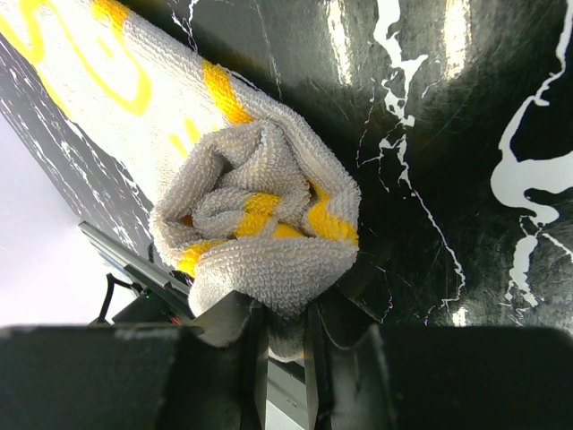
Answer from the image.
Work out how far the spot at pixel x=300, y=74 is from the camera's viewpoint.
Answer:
10.9 cm
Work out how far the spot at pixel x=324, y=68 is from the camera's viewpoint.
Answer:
10.2 cm
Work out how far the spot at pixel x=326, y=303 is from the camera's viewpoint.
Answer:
9.3 cm
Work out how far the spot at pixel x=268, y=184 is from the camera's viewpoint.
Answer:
11.4 cm
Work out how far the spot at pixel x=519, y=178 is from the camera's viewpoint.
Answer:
8.4 cm
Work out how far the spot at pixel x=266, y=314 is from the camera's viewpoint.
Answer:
9.8 cm
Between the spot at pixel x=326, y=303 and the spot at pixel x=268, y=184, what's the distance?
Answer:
4.3 cm
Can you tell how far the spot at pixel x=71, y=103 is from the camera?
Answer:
24.2 cm
